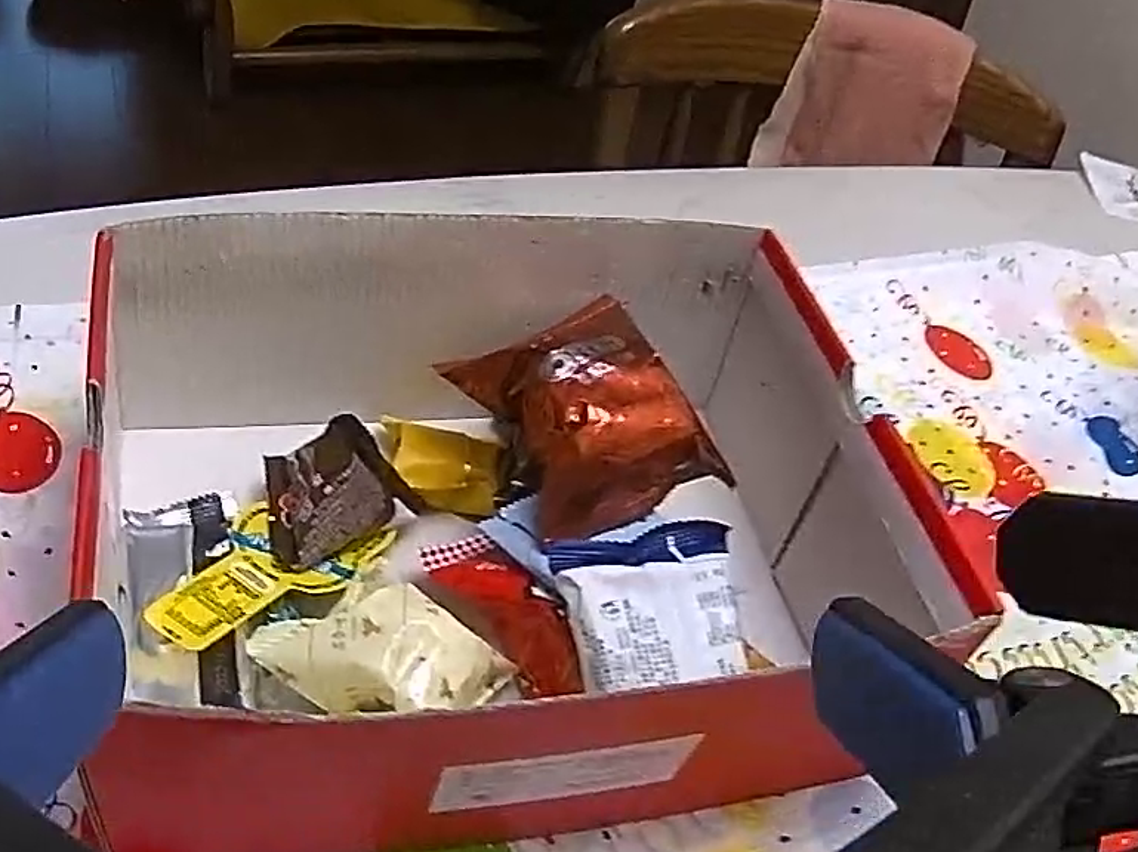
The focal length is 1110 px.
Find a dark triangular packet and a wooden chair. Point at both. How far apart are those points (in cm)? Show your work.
Dark triangular packet: pixel (329, 494), depth ≈ 39.5 cm
Wooden chair: pixel (708, 40), depth ≈ 89.4 cm
Offset across the image ≈ 39.9 cm
Depth offset = 89.4 − 39.5 = 49.9 cm
Straight-line distance = √(offset across the image² + depth offset²) = √(39.9² + 49.9²) = 63.9 cm
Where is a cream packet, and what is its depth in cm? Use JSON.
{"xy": [388, 650], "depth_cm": 35.0}
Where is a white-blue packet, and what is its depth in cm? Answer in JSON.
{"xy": [654, 598], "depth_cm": 35.4}
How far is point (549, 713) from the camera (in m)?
0.277
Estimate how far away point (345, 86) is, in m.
2.221
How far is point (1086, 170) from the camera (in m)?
0.811
